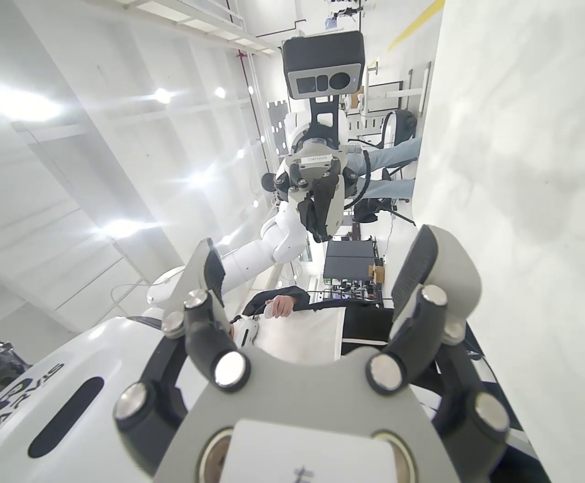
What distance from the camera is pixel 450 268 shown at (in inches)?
2.93

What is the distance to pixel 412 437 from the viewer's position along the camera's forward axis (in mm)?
47

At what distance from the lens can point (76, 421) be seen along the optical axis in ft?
0.775

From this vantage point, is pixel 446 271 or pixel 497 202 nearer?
pixel 446 271

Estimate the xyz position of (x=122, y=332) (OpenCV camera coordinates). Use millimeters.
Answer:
(-307, 174, 333)

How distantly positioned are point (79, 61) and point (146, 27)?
4.607ft

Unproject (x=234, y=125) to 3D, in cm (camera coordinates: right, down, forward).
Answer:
(-199.3, -264.5, 535.5)

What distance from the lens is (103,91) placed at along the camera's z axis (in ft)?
11.357

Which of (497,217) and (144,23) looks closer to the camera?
(497,217)

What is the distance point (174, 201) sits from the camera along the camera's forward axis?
14.268 ft

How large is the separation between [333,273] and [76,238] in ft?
14.882

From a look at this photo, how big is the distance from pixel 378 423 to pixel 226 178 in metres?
5.829

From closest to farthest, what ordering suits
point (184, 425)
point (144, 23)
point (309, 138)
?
point (184, 425) → point (309, 138) → point (144, 23)

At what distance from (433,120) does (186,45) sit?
243.52 inches

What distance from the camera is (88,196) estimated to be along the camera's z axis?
11.161 ft

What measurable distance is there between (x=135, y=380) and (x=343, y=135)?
0.442 m

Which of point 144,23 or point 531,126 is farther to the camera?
point 144,23

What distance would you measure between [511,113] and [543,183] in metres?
0.076

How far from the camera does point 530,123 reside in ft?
0.536

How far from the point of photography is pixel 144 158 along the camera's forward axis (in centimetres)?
390.7

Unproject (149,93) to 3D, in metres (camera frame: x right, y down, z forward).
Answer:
(-3.134, -2.579, 3.979)

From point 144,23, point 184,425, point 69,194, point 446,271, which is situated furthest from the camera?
point 144,23

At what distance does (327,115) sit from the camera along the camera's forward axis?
0.818ft
